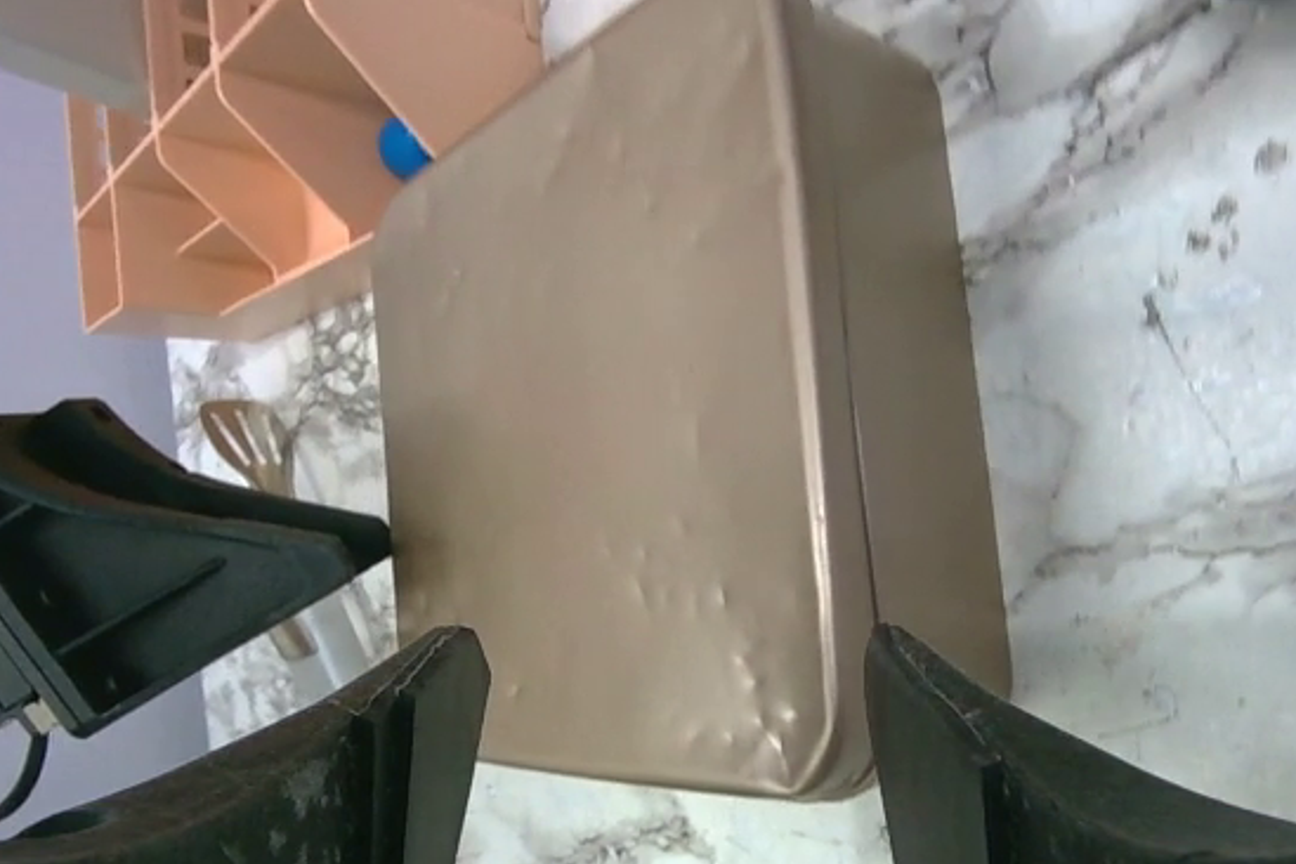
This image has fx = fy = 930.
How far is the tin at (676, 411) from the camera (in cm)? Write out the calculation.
Real size: about 18.0 cm
Endpoints: (630, 11), (721, 790)
Apparent size = sqrt((721 - 630)^2 + (790 - 11)^2) = 784 px
Depth = focal length * real size / apparent size = 930 * 18.0 / 784 = 21.4 cm
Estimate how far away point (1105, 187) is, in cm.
20.3
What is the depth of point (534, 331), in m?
0.251
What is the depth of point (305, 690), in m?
0.512
